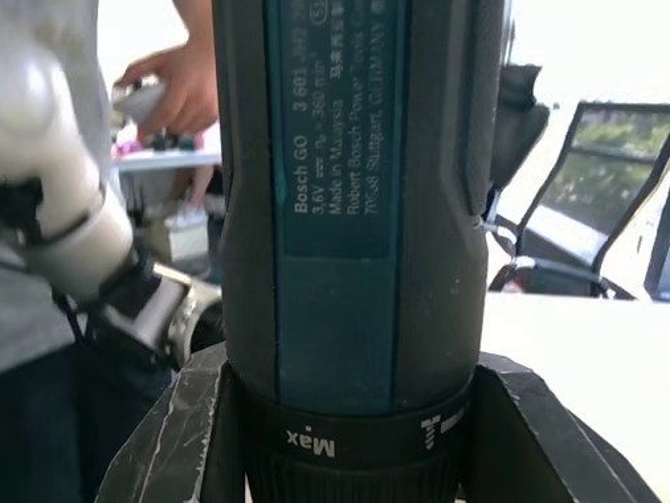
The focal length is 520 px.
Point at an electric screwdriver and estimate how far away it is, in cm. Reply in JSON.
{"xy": [356, 102], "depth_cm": 5.8}
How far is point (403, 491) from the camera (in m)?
0.076
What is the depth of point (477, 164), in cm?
6.4
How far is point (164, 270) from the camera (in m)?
0.365
